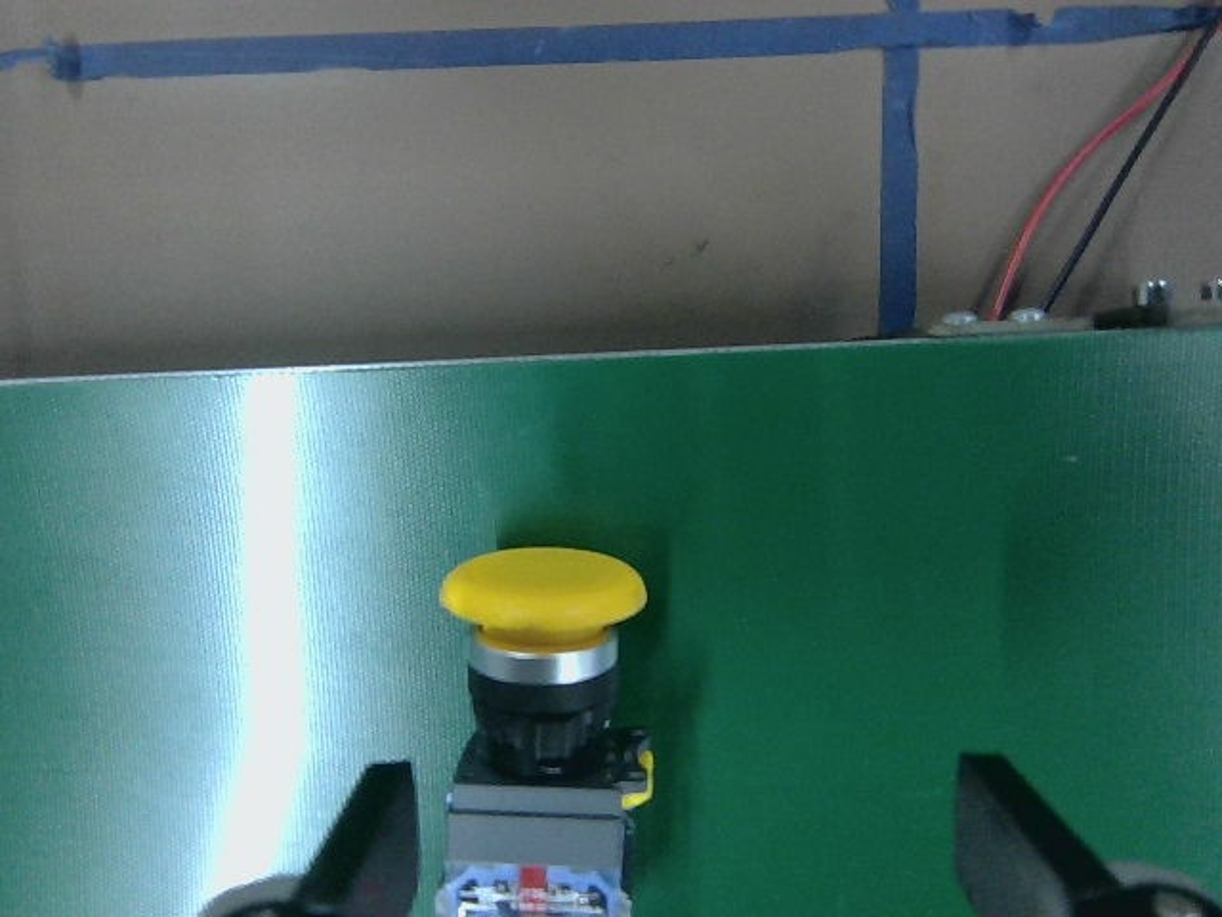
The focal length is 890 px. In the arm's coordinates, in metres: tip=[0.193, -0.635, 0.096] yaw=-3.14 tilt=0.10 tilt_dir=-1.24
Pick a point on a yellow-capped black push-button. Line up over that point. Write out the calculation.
Yellow-capped black push-button: at (543, 671)
Spot straight below the gripper: (674, 722)
Gap right in the picture ≈ -0.025 m
Gap up in the picture ≈ 0.019 m
Picture right, in the arm's axes = (cos(yaw), sin(yaw)) = (cos(-3.14), sin(-3.14)) = (-1.000, -0.002)
Picture up, in the arm's axes = (-sin(yaw), cos(yaw)) = (0.002, -1.000)
Move = gap right × picture right + gap up × picture up = -0.025 × (-1.000, -0.002) + 0.019 × (0.002, -1.000) = (0.025, -0.019) m
New position = tip + move = (0.193, -0.635) + (0.025, -0.019) = (0.218, -0.654) m
Distance to move = √(0.025² + (-0.019)²) = 0.031 m
Lined up to begin with (within 0.02 m)? 0.031 ≥ 0.02, so no
